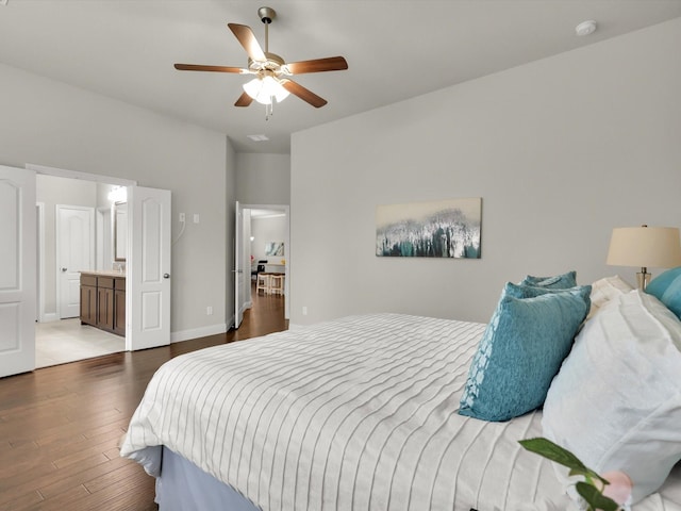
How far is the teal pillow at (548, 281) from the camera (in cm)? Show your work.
Endpoints: (520, 283), (576, 277)
True size ≈ 29.2 cm
Size in the image = √((576 - 520)² + (283 - 277)²) = 56 px
Focal length ≈ 360 px
Distance = focal length × true size / size in the image = 360 × 29.2 / 56 = 187.7 cm
